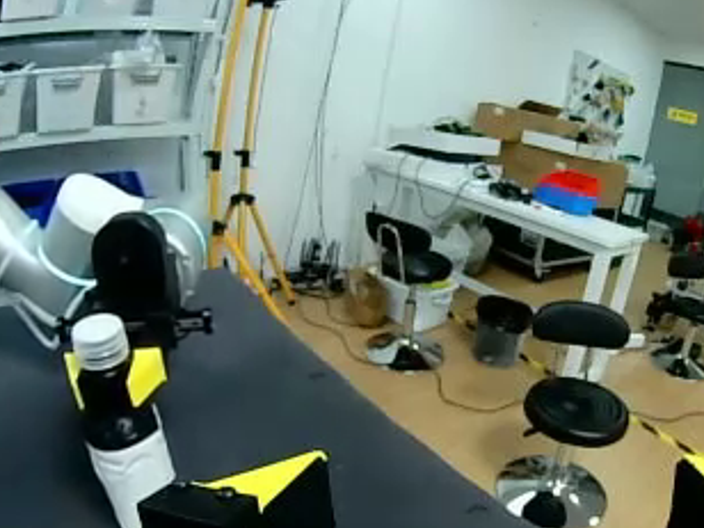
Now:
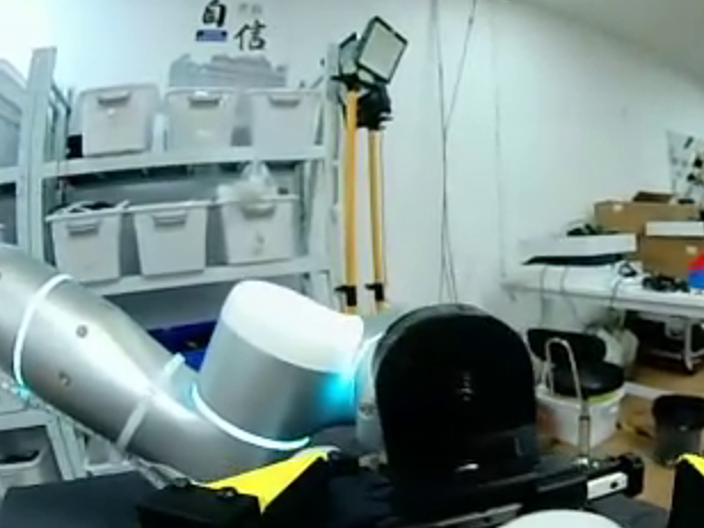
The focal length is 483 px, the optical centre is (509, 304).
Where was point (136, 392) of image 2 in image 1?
[7, 246]
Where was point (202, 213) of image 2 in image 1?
[96, 77]
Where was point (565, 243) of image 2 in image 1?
[429, 136]
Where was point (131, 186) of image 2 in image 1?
[41, 44]
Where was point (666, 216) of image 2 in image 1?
[546, 128]
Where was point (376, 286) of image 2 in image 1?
[243, 153]
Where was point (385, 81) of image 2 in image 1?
out of view
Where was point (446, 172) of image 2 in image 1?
[335, 52]
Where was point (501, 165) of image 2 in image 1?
[391, 52]
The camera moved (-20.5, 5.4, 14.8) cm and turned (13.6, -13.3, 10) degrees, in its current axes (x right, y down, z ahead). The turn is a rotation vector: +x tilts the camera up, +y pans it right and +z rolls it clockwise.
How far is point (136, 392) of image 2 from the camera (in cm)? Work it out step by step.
In image 1: (7, 246)
Lens distortion: too large to triangulate
Depth by eye ≈ 24.9 cm
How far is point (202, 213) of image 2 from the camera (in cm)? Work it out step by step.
In image 1: (96, 77)
Lens distortion: too large to triangulate
Depth by eye ≈ 127.5 cm
